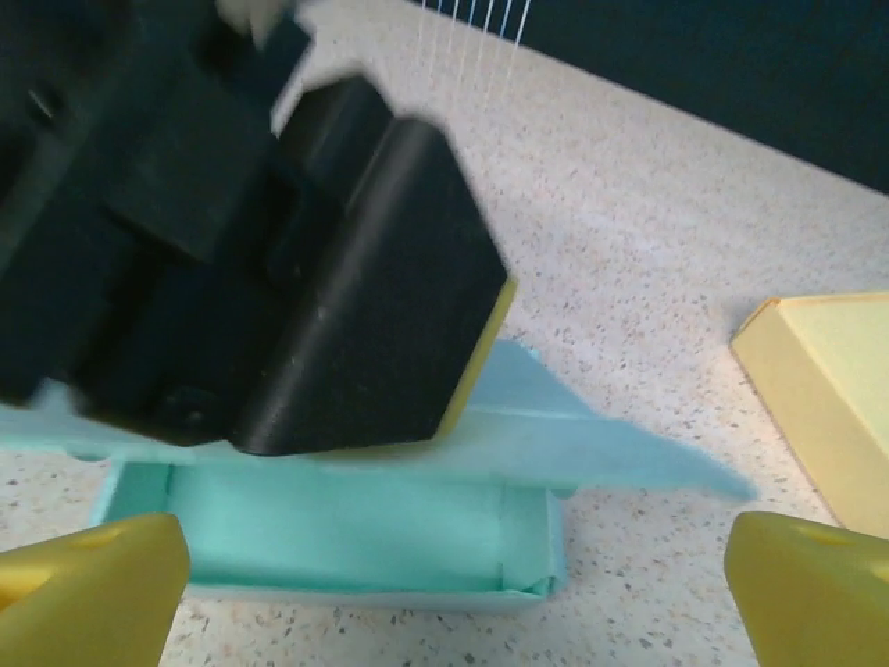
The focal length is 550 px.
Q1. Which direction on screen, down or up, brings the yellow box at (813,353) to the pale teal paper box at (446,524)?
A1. down

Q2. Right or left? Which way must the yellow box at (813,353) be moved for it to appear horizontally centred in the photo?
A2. left

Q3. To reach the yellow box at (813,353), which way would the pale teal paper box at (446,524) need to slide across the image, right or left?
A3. right

